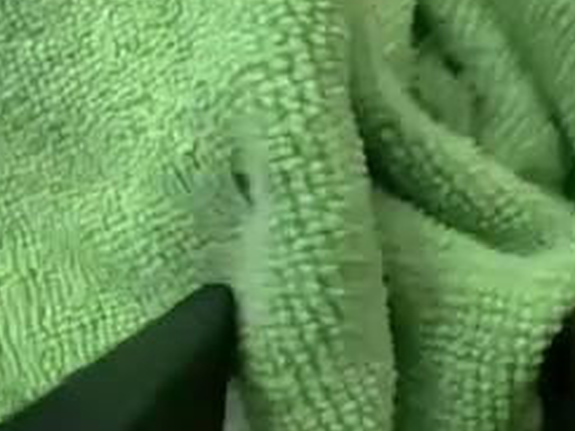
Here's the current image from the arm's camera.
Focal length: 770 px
Checking: how far is the lime towel at pixel (142,67) from my camera right now? Round it. Write numbers in words. Ten centimetres.
Say how far the lime towel at pixel (142,67) is from the spot at (335,137). Round it. Write numbers in words. Three centimetres.
How far away does the spot at (385,156) sit from the point where this was shot? Round it. Write numbers in words. Nine centimetres.
Is the spot at (335,137) more distant from the camera than 6 centimetres? Return a boolean. True
How far does the camera sit from the spot at (529,158)? Round it. Write numbers in words. Nine centimetres.
how far is the spot at (192,385) from the spot at (385,156) in real life
Round it. Write numbers in words. Four centimetres.
Find the depth of the spot at (144,109). Round it. Write numbers in words. Ten centimetres.
Let me know the depth of the spot at (500,387). Round it. Write numbers in words. Nine centimetres.
